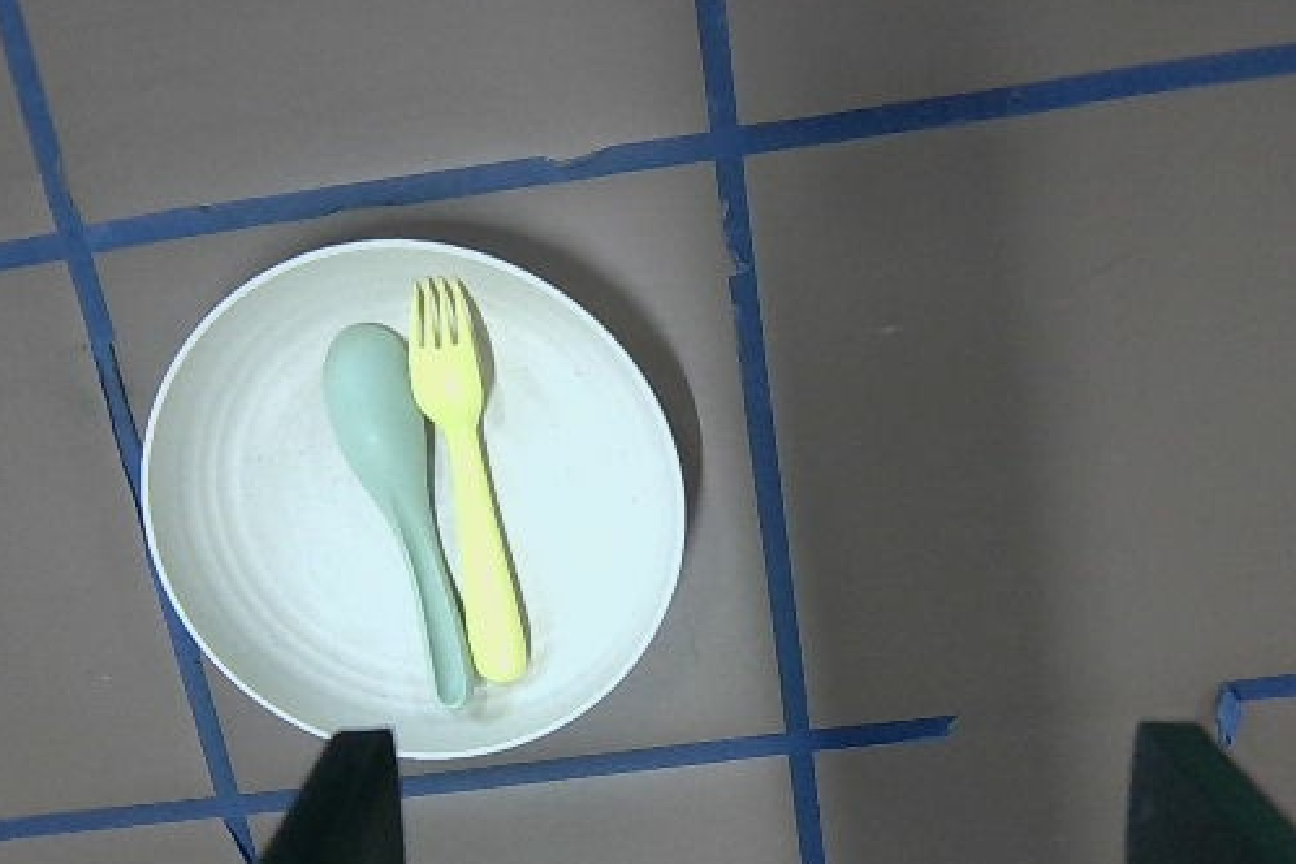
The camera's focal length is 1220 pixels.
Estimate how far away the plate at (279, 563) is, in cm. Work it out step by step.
Actual size: about 19.5 cm
Edges: (146, 432), (680, 562)
Apparent size = sqrt((680 - 146)^2 + (562 - 432)^2) = 550 px
Depth = focal length * actual size / apparent size = 1220 * 19.5 / 550 = 43.3 cm
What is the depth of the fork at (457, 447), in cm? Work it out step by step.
Actual size: about 15.3 cm
Edges: (430, 278), (496, 679)
Apparent size = sqrt((496 - 430)^2 + (679 - 278)^2) = 406 px
Depth = focal length * actual size / apparent size = 1220 * 15.3 / 406 = 46.0 cm
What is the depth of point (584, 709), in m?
0.45
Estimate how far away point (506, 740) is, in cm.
46.3
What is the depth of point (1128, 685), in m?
0.48
